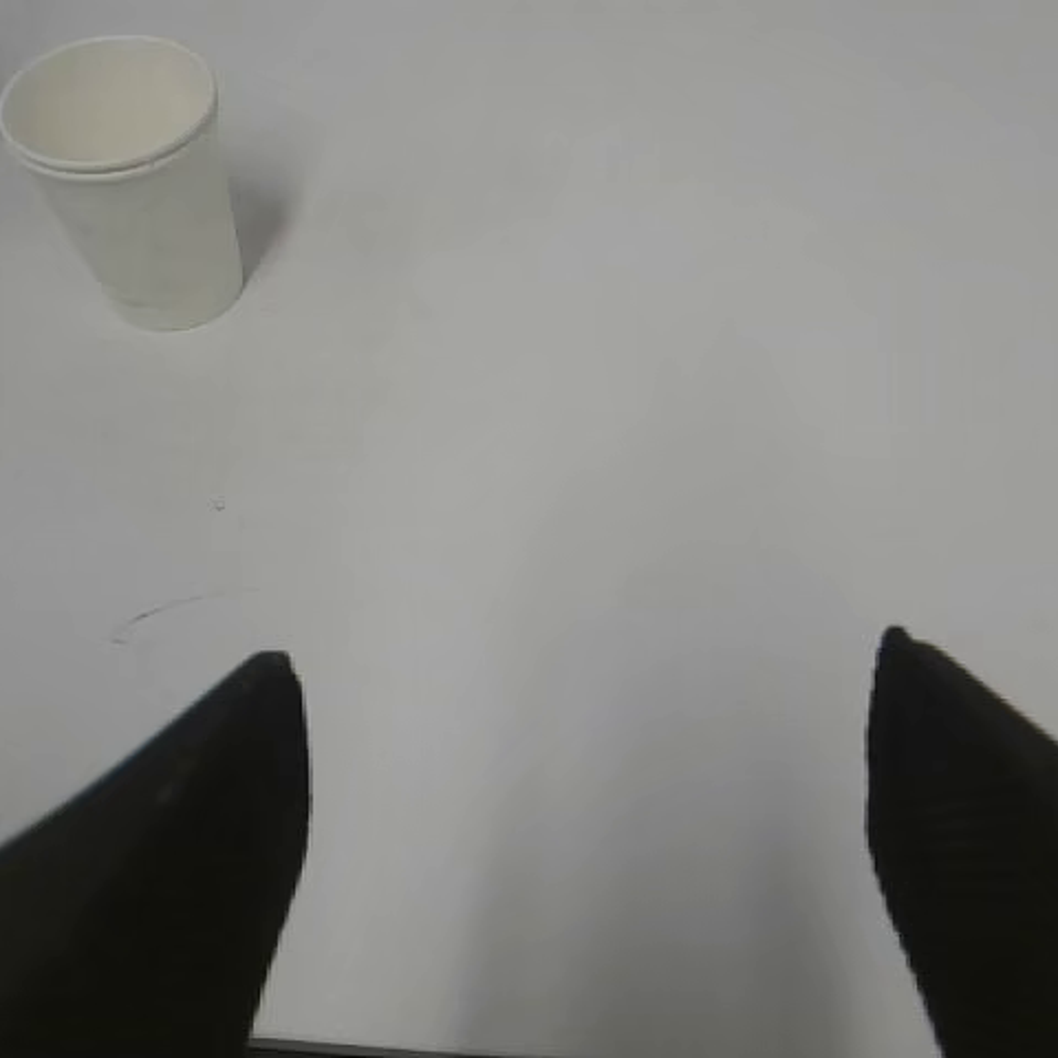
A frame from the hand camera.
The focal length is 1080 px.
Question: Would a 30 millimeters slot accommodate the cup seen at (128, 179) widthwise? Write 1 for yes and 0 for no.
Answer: 0

